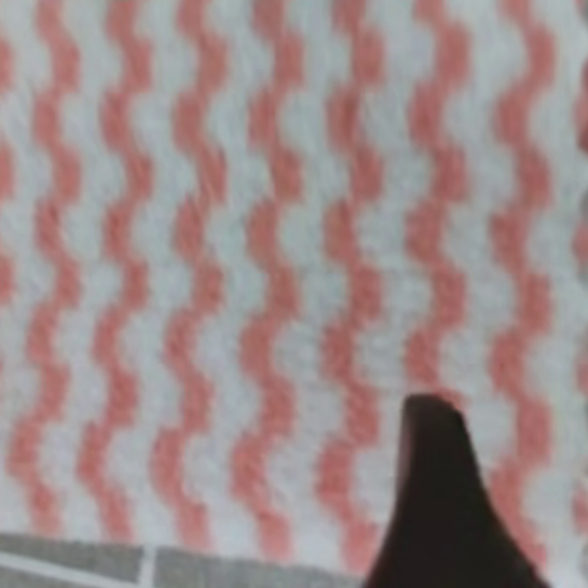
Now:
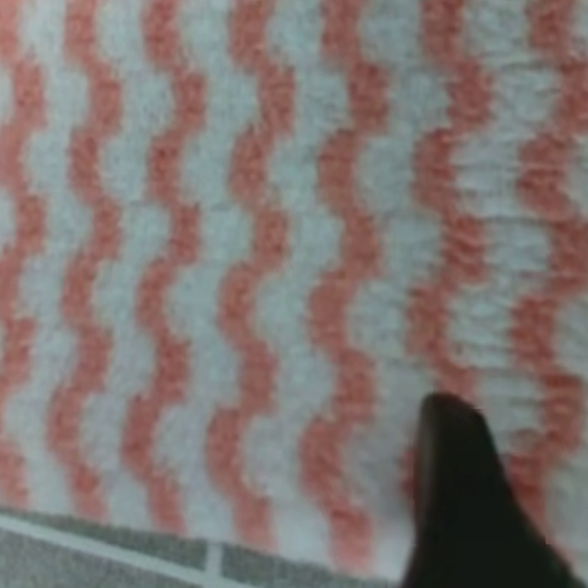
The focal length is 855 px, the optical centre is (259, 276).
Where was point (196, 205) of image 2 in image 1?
[145, 261]
